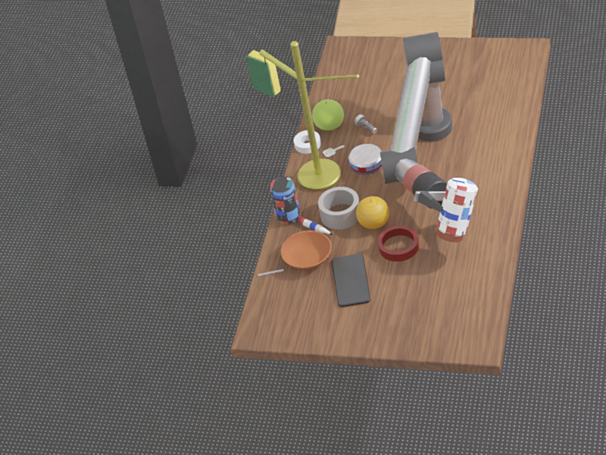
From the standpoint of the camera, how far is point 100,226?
5.202m

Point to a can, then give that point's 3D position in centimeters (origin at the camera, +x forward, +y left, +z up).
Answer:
(365, 159), at (385.6, -15.4, 16.7)

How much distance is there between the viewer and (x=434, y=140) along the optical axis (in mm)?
3912

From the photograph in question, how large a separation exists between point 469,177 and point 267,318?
0.633 meters

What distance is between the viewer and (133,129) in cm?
553.5

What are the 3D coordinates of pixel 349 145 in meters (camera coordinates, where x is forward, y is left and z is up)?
(3.955, -0.118, 0.208)

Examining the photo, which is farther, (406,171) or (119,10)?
(119,10)

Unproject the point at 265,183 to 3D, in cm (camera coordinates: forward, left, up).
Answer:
(523.3, 12.5, 14.8)

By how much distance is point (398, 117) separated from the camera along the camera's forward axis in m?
3.760

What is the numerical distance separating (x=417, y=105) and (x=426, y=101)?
0.339 ft

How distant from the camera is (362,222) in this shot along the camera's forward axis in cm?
369.9

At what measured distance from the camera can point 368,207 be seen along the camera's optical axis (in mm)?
3684

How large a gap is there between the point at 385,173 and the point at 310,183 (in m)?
0.220

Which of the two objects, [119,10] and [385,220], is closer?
[385,220]

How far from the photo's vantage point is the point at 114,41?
5922 millimetres

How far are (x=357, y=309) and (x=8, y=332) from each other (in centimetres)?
172.5

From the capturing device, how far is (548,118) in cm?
525.4

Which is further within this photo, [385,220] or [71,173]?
[71,173]
